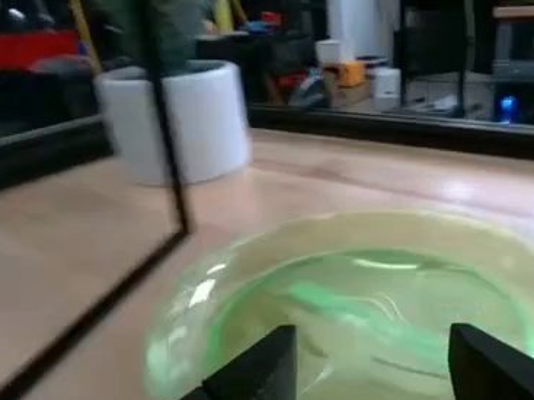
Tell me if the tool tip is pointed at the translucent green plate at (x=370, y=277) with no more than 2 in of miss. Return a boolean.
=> True
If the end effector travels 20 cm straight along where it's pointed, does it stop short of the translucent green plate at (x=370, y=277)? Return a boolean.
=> False
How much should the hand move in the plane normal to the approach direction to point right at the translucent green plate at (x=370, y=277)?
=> 0.2 in right, 1.0 in down
